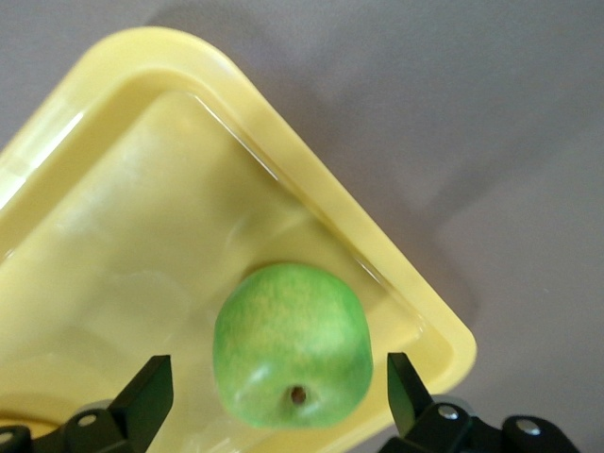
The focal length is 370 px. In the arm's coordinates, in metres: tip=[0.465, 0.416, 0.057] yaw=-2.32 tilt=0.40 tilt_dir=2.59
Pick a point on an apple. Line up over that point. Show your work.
Apple: at (294, 363)
Where the gripper would land: (280, 360)
Error right in the picture ≈ 0.006 m
Error up in the picture ≈ 0.005 m
Picture right, in the arm's axes = (cos(yaw), sin(yaw)) = (cos(-2.32), sin(-2.32)) = (-0.681, -0.732)
Picture up, in the arm's axes = (-sin(yaw), cos(yaw)) = (0.732, -0.681)
Move = error right · picture right + error up · picture up = 0.006 · (-0.681, -0.732) + 0.005 · (0.732, -0.681) = (0.000, -0.008) m
New position = tip + move = (0.465, 0.416) + (0.000, -0.008) = (0.465, 0.408) m
Distance to move = √(0.000² + (-0.008)²) = 0.008 m
Lined up before moving (within 0.02 m)? 0.008 < 0.02, so yes
